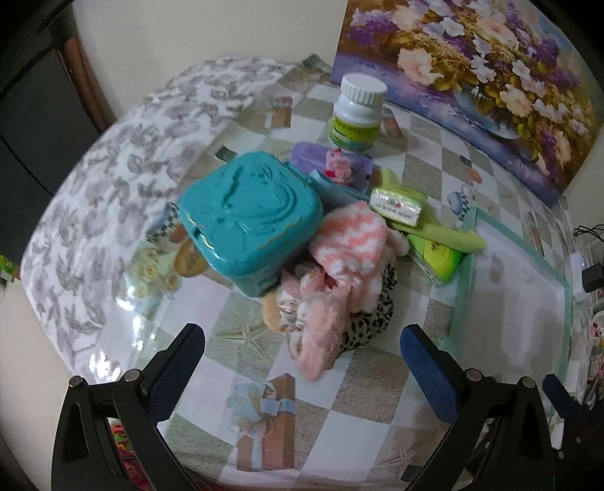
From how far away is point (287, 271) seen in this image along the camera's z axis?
17.5 cm

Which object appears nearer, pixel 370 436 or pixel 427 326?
pixel 370 436

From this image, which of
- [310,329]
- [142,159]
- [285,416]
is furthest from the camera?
[142,159]

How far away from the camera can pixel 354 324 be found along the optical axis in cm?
15.5

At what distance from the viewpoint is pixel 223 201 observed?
0.136 meters

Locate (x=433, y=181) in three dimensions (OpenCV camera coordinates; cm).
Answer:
(18.5, -11.0, 27.2)

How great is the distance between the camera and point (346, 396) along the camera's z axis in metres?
0.177

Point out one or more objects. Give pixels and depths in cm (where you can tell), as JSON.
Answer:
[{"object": "flower painting", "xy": [472, 76]}, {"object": "teal plastic case", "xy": [249, 219], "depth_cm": 13.4}, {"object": "small doll", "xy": [332, 162], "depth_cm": 21.0}, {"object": "leopard-print cloth", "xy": [372, 321], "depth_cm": 16.0}, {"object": "pink-and-white fluffy sock", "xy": [351, 238], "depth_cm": 16.5}, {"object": "white bottle", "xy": [357, 113], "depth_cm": 21.0}]

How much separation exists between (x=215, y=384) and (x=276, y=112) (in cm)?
36.3

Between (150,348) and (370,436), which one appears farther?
(150,348)

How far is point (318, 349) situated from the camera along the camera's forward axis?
0.106 m

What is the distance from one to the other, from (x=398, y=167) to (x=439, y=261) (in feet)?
0.485

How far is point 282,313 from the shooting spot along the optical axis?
166 millimetres

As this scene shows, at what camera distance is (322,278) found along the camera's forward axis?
0.157 m

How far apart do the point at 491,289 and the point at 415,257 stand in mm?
126

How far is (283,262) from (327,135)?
22.5 centimetres

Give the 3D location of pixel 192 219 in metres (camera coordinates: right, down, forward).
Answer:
(-0.069, -0.026, 0.134)

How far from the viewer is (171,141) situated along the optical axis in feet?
0.918
